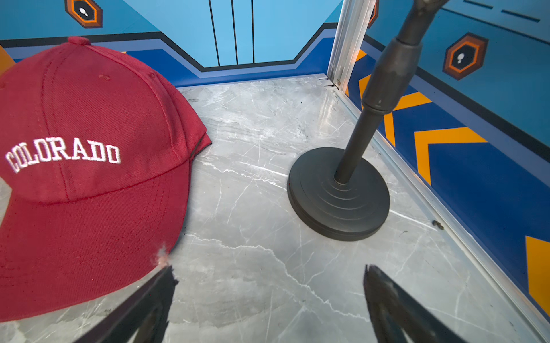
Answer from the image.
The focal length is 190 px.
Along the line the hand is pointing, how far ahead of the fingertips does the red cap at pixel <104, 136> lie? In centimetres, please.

Roughly 9.5 centimetres ahead of the tips.

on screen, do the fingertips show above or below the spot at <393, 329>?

In the picture, the fingertips are above the spot at <393, 329>.

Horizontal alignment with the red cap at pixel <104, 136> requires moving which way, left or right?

Pretty sure it's left.

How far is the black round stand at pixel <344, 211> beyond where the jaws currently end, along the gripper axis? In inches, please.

About 3.8 inches along the axis.

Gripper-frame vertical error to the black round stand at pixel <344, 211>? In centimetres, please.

Shift 3.8 centimetres down.

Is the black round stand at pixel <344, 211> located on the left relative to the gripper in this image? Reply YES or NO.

NO.

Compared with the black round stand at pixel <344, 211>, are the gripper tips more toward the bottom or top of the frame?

The gripper tips are nearer the bottom of the frame than the black round stand at pixel <344, 211>.

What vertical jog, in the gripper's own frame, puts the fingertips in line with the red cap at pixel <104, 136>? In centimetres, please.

It's 3.6 centimetres up.

